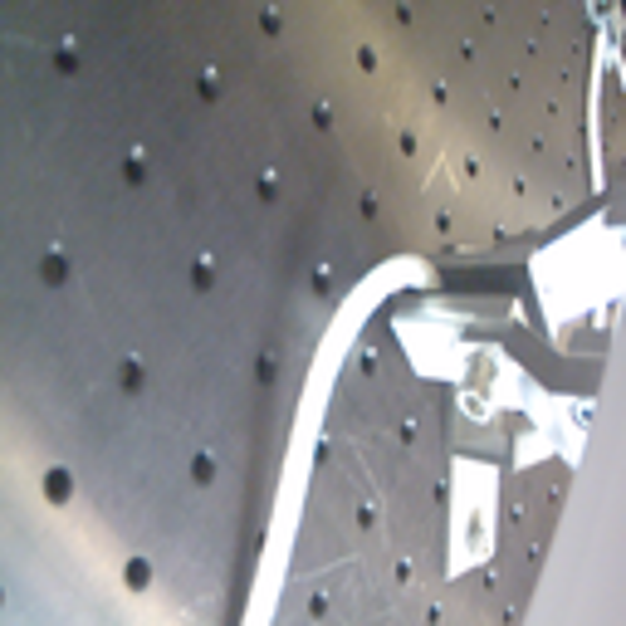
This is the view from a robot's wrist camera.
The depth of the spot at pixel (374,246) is 15.5 cm.
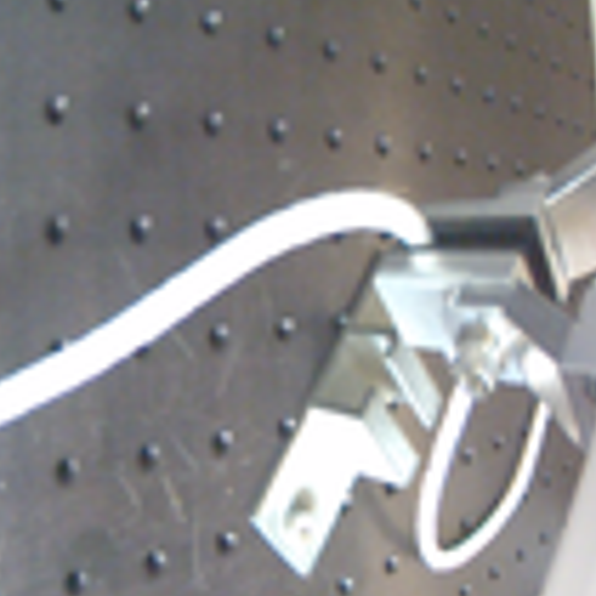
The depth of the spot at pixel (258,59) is 19.3 cm.
